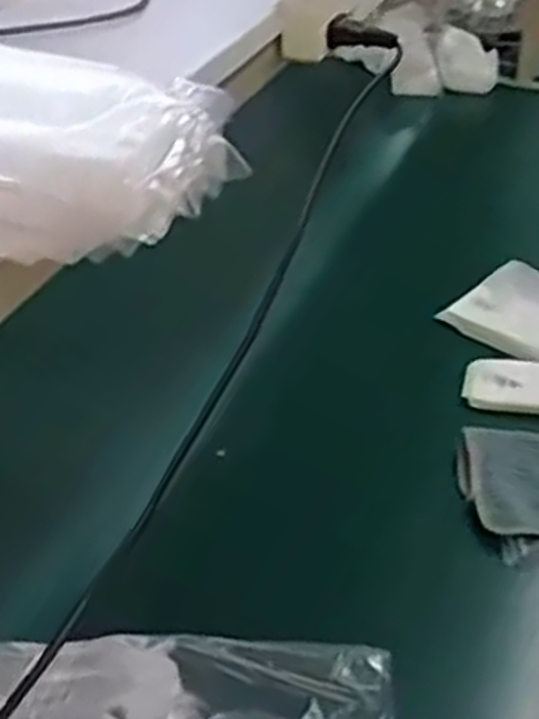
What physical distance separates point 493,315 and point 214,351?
0.438m

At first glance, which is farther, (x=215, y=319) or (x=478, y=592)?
(x=215, y=319)

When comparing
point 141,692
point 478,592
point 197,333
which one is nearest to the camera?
point 141,692

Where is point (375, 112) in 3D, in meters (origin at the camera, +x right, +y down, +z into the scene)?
(0.186, -0.433, 1.729)

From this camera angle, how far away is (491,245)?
1.964 metres

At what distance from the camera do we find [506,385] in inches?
42.64

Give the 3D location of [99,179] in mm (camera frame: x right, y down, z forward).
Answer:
(-66, -70, 389)

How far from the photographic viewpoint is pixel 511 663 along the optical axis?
2.797 ft

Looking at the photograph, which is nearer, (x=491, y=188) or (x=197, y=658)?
(x=197, y=658)

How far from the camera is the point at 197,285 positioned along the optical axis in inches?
56.46

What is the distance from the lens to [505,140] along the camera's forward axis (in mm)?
1870

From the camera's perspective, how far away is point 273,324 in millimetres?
1612

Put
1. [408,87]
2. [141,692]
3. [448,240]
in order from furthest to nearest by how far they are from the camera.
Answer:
[448,240]
[408,87]
[141,692]

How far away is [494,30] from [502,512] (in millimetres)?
1348

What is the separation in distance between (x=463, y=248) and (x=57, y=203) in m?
1.659

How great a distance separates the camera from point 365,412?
63.59 inches

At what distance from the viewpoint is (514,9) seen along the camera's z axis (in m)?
2.071

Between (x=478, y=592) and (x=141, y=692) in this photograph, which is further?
(x=478, y=592)

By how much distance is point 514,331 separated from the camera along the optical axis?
1.155m

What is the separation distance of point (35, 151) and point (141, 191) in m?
0.050

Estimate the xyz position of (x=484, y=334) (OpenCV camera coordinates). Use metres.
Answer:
(0.256, -0.029, 1.177)

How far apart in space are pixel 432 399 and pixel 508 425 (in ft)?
1.833

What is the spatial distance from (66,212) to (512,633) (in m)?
0.627
